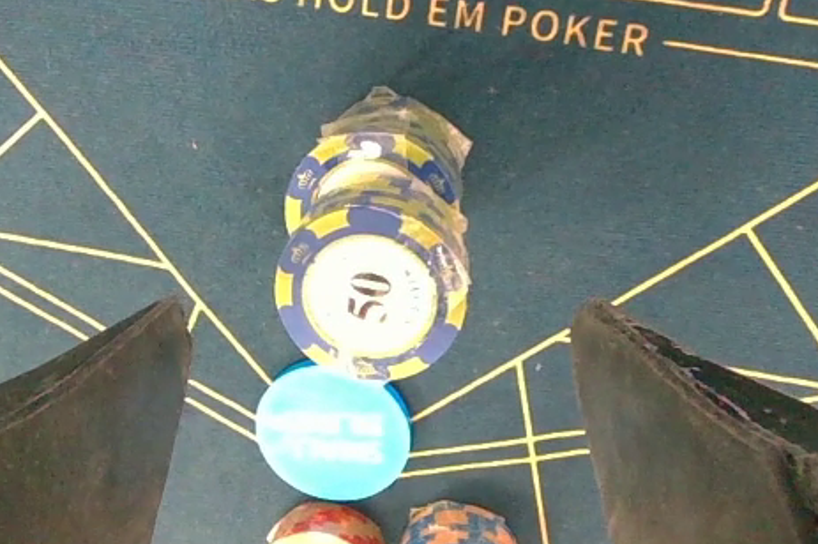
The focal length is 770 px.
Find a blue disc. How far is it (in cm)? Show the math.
Pixel: (329, 417)
Edge pixels: (257, 415), (406, 457)
Size in pixels = √((406 - 257)² + (457 - 415)²) = 155 px
True size ≈ 4.9 cm
Distance = focal length · true size / size in pixels = 770 · 4.9 / 155 = 24.3 cm
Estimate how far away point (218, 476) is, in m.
0.262
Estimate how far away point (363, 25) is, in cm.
20.6
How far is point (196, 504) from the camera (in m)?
0.267
